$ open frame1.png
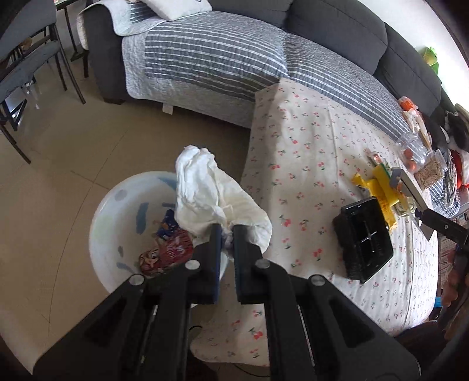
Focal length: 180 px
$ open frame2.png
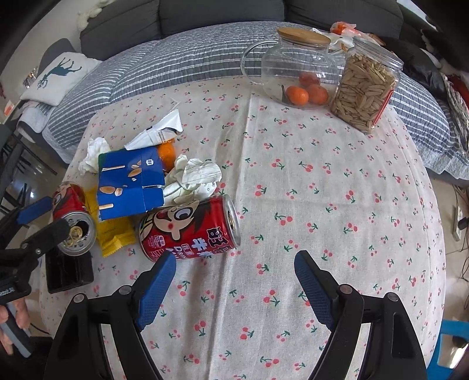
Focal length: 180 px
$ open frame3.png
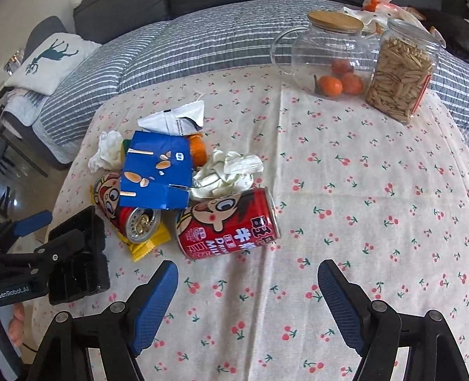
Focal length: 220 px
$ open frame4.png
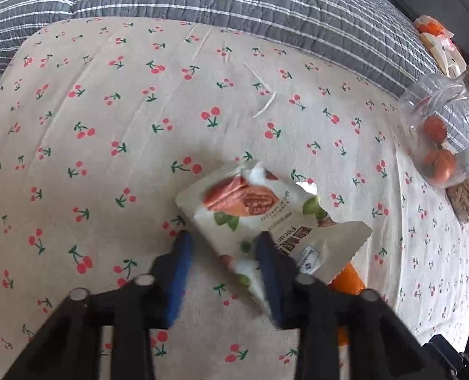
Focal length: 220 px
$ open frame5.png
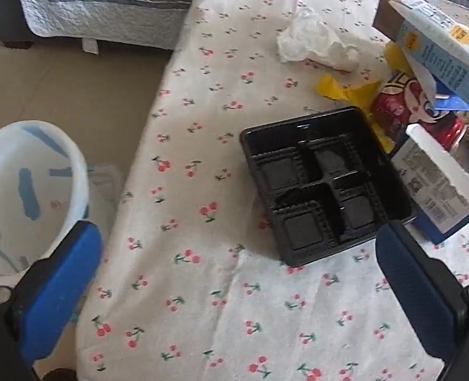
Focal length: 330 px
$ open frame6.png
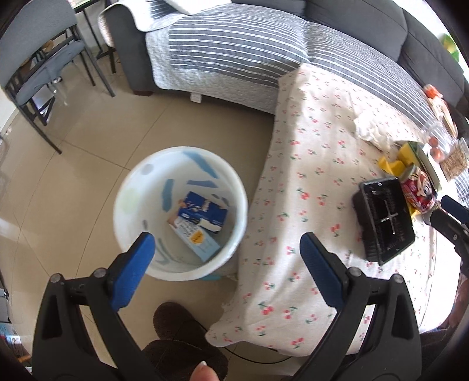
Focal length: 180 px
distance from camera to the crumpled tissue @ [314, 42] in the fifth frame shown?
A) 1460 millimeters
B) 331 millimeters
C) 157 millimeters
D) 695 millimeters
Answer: B)
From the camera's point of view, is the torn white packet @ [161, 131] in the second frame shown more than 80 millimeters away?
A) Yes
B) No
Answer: A)
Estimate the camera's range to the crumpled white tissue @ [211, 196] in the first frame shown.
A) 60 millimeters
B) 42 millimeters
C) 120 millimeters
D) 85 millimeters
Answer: C)
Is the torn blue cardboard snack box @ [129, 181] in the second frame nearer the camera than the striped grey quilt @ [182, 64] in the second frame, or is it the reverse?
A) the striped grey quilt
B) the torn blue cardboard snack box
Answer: B)
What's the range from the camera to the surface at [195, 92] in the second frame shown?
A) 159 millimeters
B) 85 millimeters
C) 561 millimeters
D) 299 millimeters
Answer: D)
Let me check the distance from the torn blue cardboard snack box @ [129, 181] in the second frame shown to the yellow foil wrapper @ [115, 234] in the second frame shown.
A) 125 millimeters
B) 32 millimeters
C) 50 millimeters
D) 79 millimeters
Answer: D)
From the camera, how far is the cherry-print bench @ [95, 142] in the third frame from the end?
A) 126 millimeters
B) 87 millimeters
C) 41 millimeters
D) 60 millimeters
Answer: A)
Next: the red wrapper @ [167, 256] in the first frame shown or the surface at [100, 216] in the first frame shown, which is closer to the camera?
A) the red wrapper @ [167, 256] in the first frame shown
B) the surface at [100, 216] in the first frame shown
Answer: B)
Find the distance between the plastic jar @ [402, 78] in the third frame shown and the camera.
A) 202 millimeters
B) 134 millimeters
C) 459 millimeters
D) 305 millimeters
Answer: A)
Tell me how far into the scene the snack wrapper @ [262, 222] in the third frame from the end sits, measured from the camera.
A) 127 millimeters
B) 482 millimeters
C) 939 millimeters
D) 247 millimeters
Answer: A)
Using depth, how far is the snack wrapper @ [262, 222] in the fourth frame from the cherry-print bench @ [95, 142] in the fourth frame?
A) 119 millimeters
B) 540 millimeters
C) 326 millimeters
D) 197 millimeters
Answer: A)
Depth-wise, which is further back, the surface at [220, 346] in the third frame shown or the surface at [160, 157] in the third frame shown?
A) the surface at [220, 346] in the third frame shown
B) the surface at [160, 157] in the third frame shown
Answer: B)
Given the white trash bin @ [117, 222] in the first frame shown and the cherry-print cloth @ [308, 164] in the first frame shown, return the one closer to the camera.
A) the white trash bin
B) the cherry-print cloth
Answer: A)
